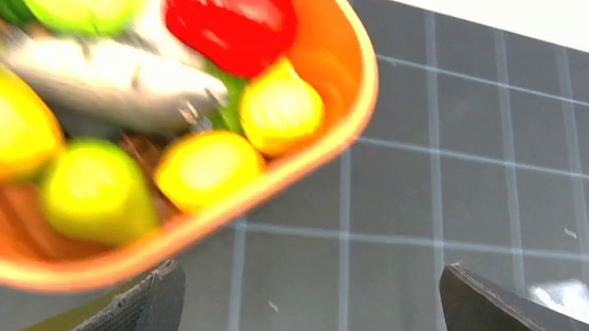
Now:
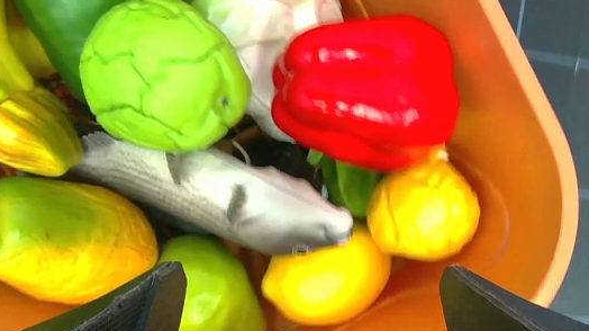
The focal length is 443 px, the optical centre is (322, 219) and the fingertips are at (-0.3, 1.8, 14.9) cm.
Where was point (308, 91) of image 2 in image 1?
out of view
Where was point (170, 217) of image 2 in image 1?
[76, 117]
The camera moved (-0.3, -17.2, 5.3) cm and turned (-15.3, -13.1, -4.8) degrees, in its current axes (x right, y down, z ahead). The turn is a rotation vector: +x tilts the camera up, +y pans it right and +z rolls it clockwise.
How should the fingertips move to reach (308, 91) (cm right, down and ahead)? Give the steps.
Match in image 1: out of view, so can't triangulate
Depth ≈ 19.6 cm
Right of the camera = (x - centre x) × depth / focal length = (308 - 322) × 19.6 / 443 = -0.6 cm
Down from the camera = (y - centre y) × depth / focal length = (91 - 219) × 19.6 / 443 = -5.7 cm
From the fingertips = (right, down, depth) - fingertips = (-0.6, -5.7, 19.6) - (-0.3, 1.8, 14.9) = (-0.3, -7.5, 4.7) cm
Would closing now pinch that exact spot? no
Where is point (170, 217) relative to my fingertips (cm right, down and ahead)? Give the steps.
Match in image 1: (76, 117)
Lens distortion: small
With the camera's turn undone = (76, 117) rotated by (15.3, 13.1, 4.8) degrees = (192, -19)
Shift in y = -19 - 217 = -236 px
Pixels from centre = -19 - 219 = -238 px
Depth = (focal length × move down - pixels from centre × move ahead) / shift = (443 × (-17.2) - (-238) × 5.3) / (-236) = (-7619.6 - (-1261.4)) / (-236) = -6358.2 / (-236) = 26.9 cm
Right of the camera = (x - centre x) × depth / focal length = (170 - 322) × 26.9 / 443 = -9.2 cm
Down from the camera = (y - centre y) × depth / focal length = (217 - 219) × 26.9 / 443 = -0.1 cm
From the fingertips = (right, down, depth) - fingertips = (-9.2, -0.1, 26.9) - (-0.3, 1.8, 14.9) = (-8.9, -1.9, 12.0) cm
Would closing now pinch that exact spot? no
